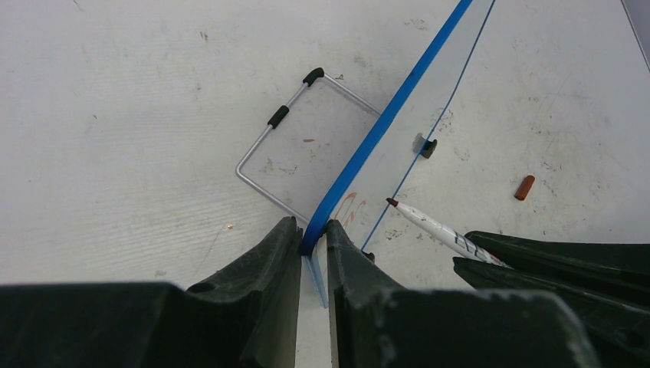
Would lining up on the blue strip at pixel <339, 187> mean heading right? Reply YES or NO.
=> YES
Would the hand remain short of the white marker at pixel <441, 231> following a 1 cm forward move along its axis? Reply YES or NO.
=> YES
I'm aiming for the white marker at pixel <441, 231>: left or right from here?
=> right
